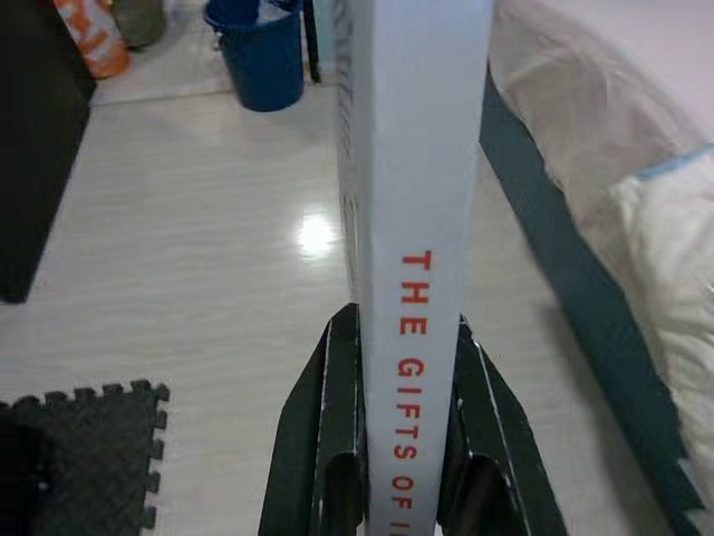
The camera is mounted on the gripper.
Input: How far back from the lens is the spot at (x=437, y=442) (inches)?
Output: 2.7 inches from the camera.
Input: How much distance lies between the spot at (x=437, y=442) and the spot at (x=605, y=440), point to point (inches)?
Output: I'd say 34.7 inches.
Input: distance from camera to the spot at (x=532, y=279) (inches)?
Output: Roughly 39.7 inches.
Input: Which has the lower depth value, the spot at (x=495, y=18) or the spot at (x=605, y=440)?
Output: I'd say the spot at (x=605, y=440).
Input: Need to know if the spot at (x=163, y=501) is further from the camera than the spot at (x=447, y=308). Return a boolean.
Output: True
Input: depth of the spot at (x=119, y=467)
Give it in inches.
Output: Maybe 31.1 inches.
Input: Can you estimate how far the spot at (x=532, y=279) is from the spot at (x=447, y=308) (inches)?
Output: roughly 39.7 inches
